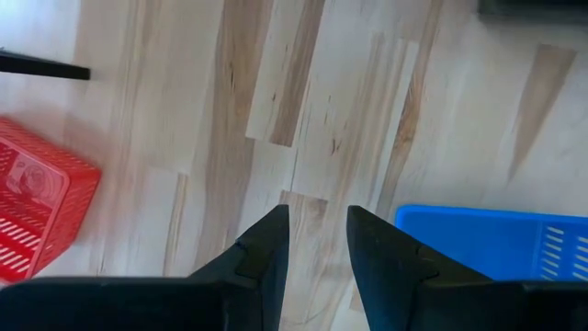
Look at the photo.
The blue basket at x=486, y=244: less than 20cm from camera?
No.
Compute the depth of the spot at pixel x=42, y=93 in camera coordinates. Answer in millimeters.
289
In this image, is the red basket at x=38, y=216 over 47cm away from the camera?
No.
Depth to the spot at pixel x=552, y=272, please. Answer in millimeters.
251
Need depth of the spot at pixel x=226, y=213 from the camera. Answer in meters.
0.288
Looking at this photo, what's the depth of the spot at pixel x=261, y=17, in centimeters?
26.5
